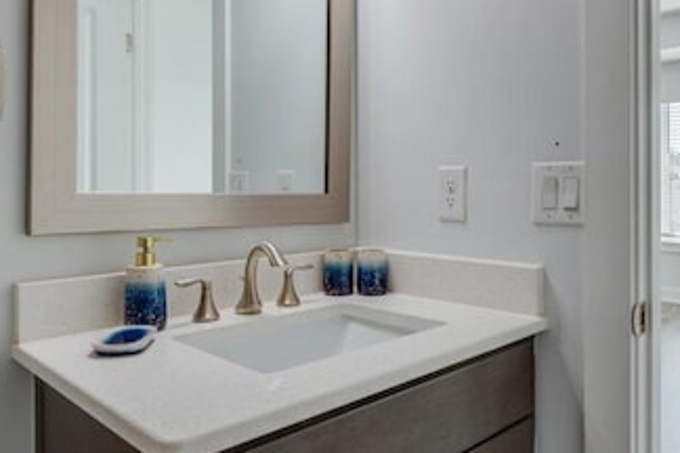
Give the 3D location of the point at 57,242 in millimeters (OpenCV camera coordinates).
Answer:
(-494, 23, 1037)

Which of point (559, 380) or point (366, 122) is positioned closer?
point (559, 380)

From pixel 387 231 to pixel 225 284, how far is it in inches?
17.2

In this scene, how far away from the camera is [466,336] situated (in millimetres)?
995

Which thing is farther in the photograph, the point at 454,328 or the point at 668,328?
the point at 668,328

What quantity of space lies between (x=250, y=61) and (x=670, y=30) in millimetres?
4747

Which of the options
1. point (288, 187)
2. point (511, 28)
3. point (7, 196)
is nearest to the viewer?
point (7, 196)

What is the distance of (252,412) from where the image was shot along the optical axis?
69cm

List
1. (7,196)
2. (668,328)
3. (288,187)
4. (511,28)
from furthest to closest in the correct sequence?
(668,328)
(288,187)
(511,28)
(7,196)

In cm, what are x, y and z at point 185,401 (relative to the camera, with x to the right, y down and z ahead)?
(-19, 21, 73)

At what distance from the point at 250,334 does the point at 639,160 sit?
0.81 m

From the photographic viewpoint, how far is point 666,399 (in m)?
2.98

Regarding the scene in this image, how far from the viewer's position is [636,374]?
1.02 metres

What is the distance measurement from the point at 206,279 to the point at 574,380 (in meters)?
0.75

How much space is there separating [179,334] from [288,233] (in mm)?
406

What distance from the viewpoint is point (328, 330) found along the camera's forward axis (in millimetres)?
1269

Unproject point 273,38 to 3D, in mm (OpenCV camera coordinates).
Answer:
(-159, -466, 1370)

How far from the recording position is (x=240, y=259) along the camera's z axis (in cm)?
128

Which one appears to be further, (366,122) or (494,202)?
(366,122)

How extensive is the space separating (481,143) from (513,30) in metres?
0.25

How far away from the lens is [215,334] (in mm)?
1108

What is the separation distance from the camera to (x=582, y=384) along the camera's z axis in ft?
3.56

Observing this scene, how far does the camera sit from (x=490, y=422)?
1.03 m
